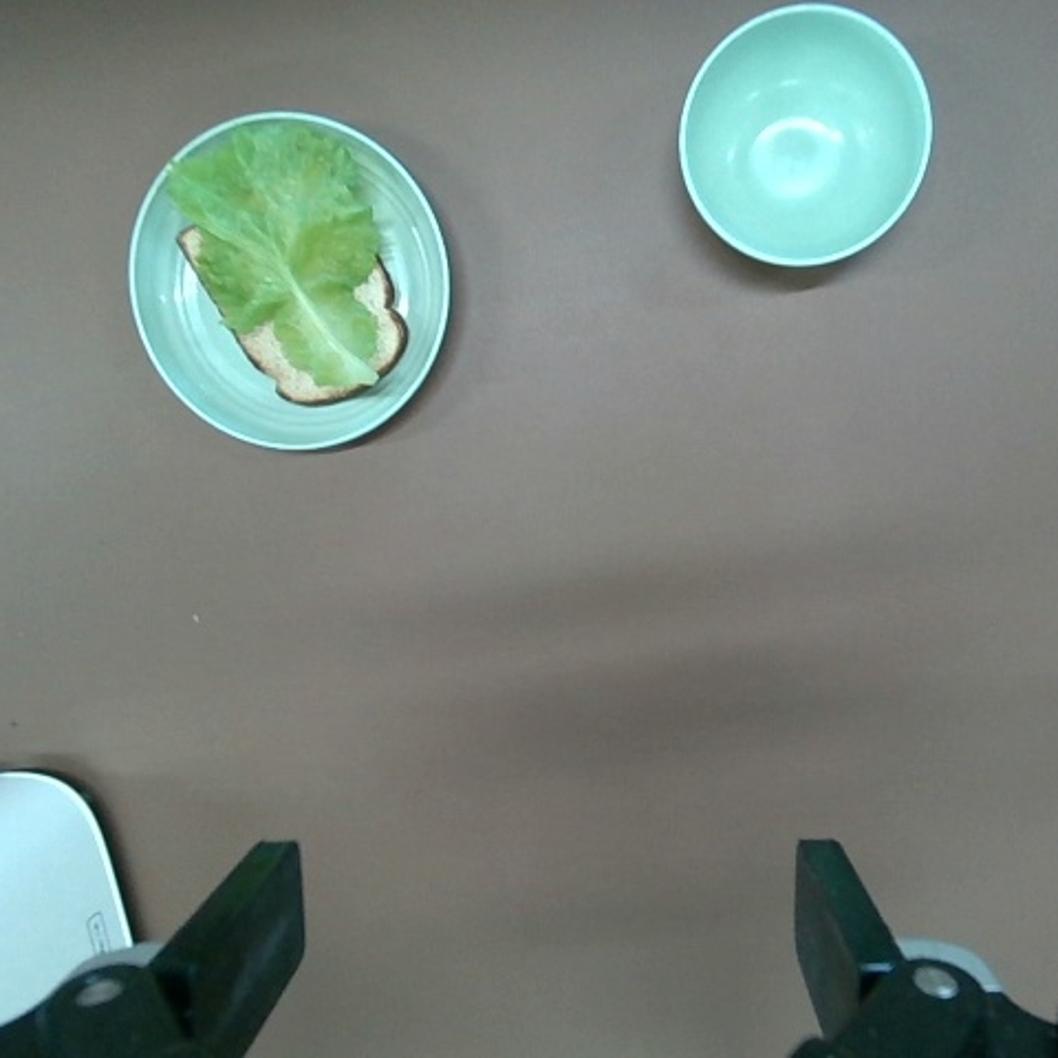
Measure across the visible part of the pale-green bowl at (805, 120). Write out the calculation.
True size ~ 13.5 cm
Opposite edges: (679, 135), (931, 135)
Size in the image = 931 - 679 = 252 px
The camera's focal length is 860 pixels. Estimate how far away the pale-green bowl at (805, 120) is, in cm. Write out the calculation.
Distance from the camera = focal length * true size / size in the image = 860 * 13.5 / 252 = 46.1 cm
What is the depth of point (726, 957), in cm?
59.4
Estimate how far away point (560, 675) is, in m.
0.569
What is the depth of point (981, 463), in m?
0.532
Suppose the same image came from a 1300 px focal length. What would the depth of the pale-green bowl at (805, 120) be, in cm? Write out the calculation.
Distance from the camera = focal length * true size / size in the image = 1300 * 13.5 / 252 = 69.6 cm
